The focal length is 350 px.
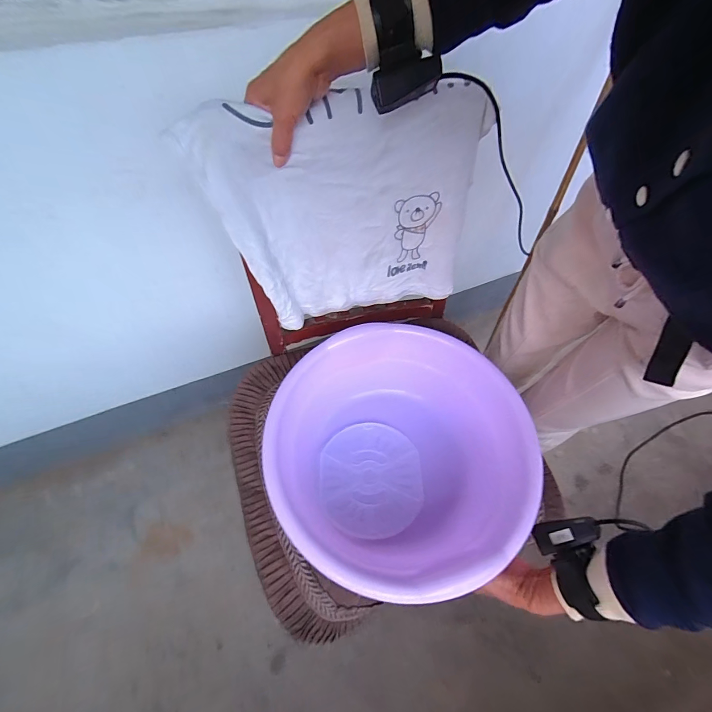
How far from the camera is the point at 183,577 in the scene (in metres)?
0.879

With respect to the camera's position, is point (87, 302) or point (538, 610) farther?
point (87, 302)

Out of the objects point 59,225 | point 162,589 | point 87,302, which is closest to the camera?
point 59,225

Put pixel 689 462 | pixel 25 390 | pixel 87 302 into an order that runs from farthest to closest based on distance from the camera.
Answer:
pixel 689 462 > pixel 25 390 > pixel 87 302

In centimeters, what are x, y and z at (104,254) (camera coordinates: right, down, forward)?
(-40.3, -16.4, 56.0)

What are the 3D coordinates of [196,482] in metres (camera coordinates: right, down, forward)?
(-0.453, 0.360, 0.992)

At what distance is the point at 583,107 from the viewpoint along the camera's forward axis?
72.0 cm

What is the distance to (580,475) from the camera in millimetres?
1050

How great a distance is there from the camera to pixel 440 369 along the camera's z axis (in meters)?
0.558

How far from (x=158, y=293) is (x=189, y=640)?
2.668 ft

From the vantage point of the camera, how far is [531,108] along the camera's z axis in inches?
27.42

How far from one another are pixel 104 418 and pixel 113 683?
1.973ft

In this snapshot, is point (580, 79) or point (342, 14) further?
point (580, 79)

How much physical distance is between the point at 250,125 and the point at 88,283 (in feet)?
1.375

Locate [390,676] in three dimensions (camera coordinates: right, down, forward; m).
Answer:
(0.079, 0.732, 0.796)

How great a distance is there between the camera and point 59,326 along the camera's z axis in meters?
0.632

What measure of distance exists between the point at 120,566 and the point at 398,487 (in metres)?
0.810

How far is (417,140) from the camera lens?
0.437 m

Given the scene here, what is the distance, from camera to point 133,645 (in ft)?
2.709

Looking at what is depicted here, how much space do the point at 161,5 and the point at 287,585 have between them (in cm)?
75.2

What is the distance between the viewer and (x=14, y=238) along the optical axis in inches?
19.32

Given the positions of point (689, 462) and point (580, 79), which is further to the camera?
point (689, 462)

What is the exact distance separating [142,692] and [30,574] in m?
0.415
